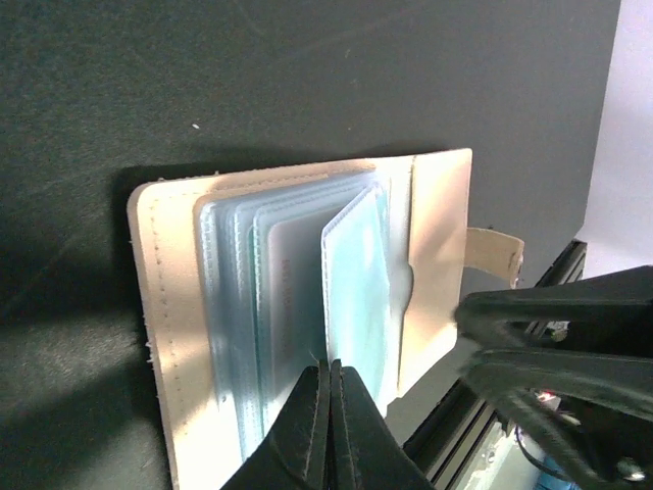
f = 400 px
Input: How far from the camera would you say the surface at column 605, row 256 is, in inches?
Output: approximately 24.6 in
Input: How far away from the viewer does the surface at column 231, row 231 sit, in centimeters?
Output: approximately 8.7 cm
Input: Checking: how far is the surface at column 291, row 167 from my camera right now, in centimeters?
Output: approximately 10.8 cm
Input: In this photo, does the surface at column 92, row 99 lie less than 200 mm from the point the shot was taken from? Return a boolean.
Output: true
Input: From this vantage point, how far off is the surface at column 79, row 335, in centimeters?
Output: approximately 7.5 cm
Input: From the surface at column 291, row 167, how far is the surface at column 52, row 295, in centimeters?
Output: approximately 6.2 cm
